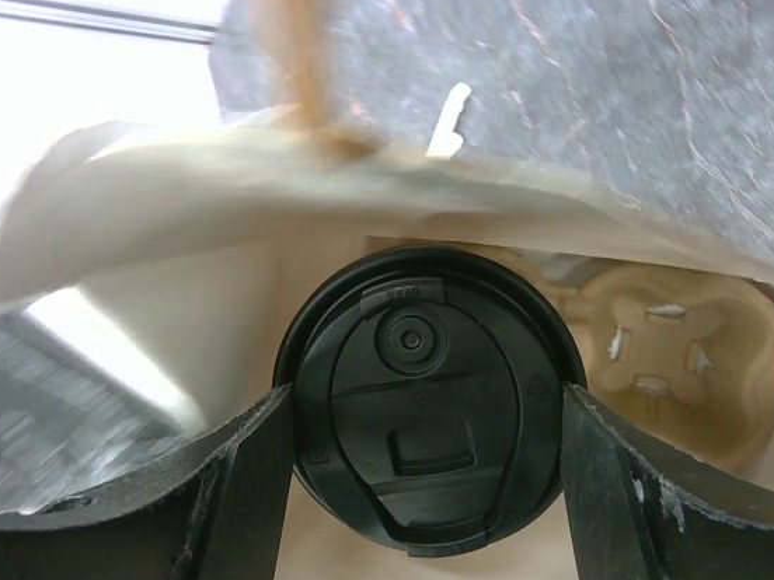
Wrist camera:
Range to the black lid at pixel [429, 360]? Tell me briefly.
The z-distance from the camera to the black lid at pixel [429, 360] is 0.147 metres.
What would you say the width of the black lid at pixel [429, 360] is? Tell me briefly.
The width across the black lid at pixel [429, 360] works out to 0.077 metres.
